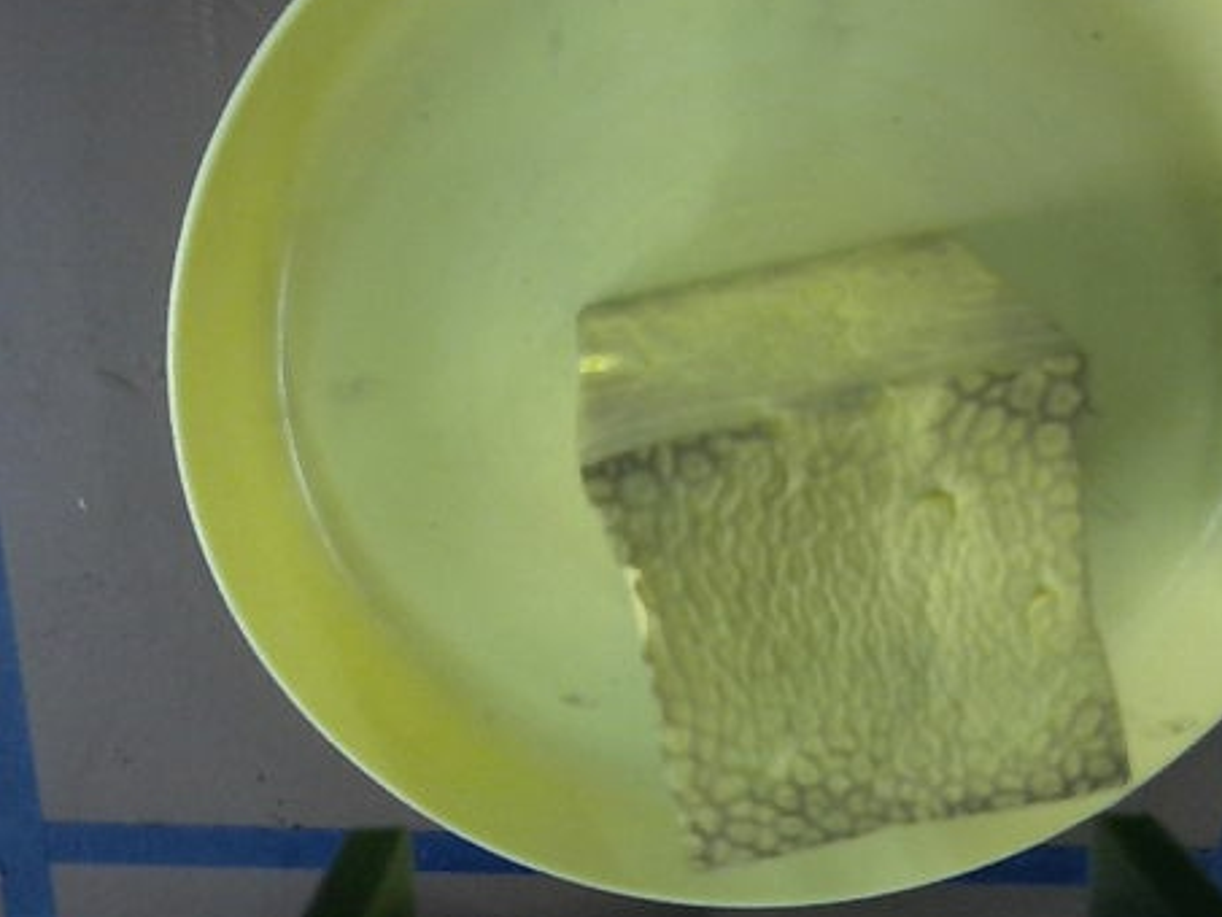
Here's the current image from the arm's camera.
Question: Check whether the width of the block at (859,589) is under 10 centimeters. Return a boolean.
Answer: true

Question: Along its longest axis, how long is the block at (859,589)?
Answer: Around 8.3 centimeters long.

